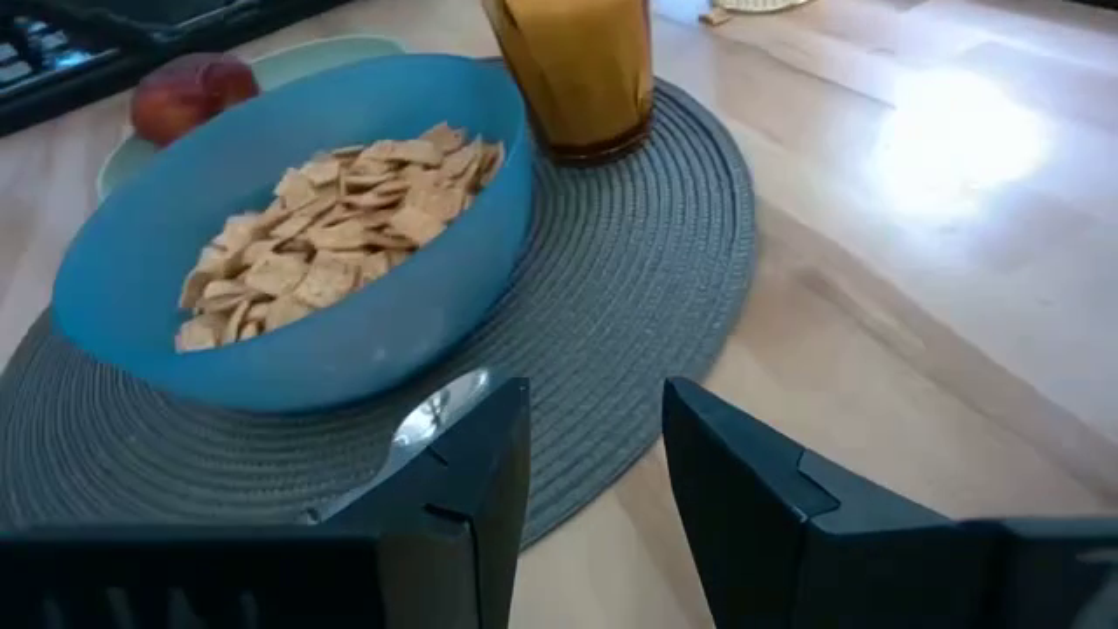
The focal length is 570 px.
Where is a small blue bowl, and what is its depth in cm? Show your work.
Position in the image: (332, 359)
Opposite edges: (74, 341), (530, 159)
Apparent size = sqrt((530 - 74)**2 + (341 - 159)**2) = 491 px
Physical size ~ 16.2 cm
Distance = focal length * physical size / apparent size = 570 * 16.2 / 491 = 18.8 cm
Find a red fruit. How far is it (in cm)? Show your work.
Position in the image: (193, 88)
Opposite edges: (134, 122), (242, 62)
Apparent size = sqrt((242 - 134)**2 + (122 - 62)**2) = 124 px
Physical size ~ 7.5 cm
Distance = focal length * physical size / apparent size = 570 * 7.5 / 124 = 34.5 cm
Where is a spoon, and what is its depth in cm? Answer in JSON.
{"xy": [451, 400], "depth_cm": 20.1}
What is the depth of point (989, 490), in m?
0.15
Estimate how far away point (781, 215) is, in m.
0.23
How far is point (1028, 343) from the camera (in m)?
0.17
